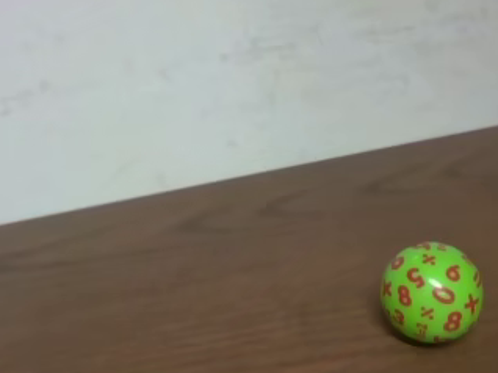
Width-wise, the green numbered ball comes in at 6.3 centimeters.
